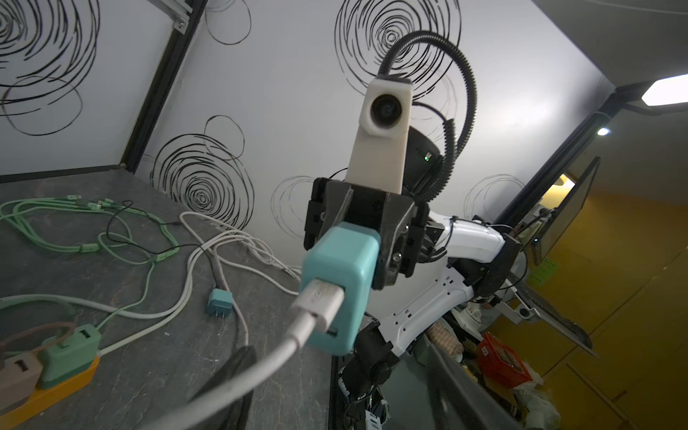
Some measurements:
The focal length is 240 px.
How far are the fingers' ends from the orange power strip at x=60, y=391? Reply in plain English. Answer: Around 0.371 m, I'd say.
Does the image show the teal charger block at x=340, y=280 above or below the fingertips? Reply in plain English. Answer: In the image, the teal charger block at x=340, y=280 is above the fingertips.
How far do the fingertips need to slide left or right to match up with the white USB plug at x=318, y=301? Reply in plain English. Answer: 0.007 m left to line up with the white USB plug at x=318, y=301.
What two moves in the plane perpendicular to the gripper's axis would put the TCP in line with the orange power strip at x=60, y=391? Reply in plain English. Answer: The alignment correction needed for the orange power strip at x=60, y=391 in gripper coordinates is 0.305 m left and 0.187 m down.
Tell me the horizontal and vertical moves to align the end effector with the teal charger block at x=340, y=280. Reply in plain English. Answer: Go 0.000 m right and 0.029 m up.
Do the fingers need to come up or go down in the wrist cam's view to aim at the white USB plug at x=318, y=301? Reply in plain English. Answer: Up, as the camera sees it.
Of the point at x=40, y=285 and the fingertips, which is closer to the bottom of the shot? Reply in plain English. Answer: The fingertips are closer to the bottom edge than the point at x=40, y=285.
